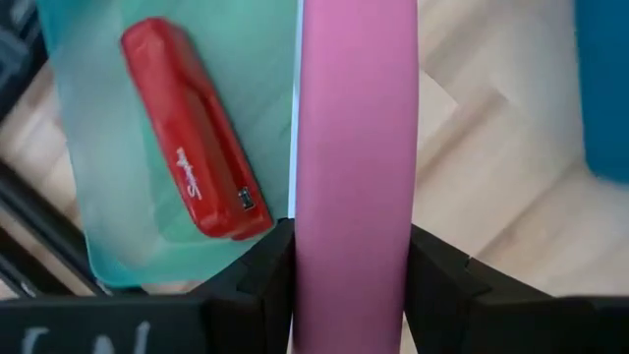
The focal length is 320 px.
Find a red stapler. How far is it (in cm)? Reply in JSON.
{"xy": [206, 160], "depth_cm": 21.7}
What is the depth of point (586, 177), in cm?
24.4
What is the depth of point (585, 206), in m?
0.246
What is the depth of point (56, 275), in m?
0.298
